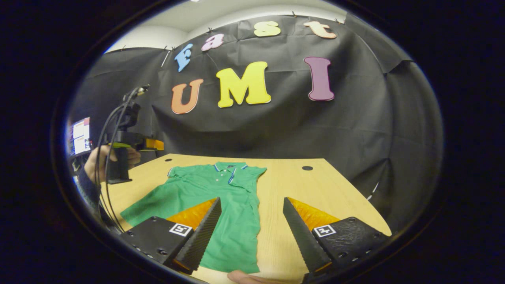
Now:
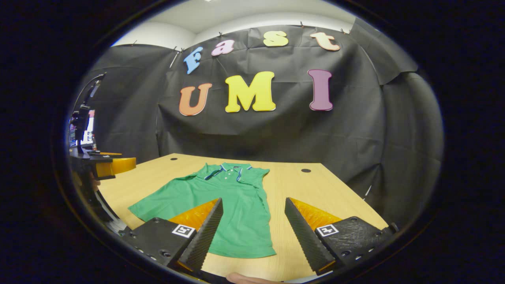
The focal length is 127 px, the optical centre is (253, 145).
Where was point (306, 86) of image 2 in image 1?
[303, 74]
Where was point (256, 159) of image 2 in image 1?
[253, 156]
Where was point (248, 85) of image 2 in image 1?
[240, 77]
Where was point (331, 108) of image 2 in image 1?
[332, 98]
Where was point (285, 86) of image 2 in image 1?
[280, 76]
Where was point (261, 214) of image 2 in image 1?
[250, 224]
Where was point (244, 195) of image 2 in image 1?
[234, 200]
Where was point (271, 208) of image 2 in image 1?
[263, 216]
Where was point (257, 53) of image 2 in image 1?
[248, 44]
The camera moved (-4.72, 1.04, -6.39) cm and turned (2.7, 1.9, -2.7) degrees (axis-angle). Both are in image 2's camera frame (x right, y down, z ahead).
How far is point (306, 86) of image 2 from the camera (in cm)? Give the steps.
Match in image 1: (303, 74)
Lens distortion: too large to triangulate
Depth: about 62.5 cm
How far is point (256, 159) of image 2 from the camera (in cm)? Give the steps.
Match in image 1: (253, 156)
Lens distortion: small
With the camera's turn undone = (253, 156) rotated by (-2.7, -1.9, 2.7) degrees = (248, 162)
Shift in x = 248 - 256 = -8 px, too small to triangulate
Depth: about 84.0 cm
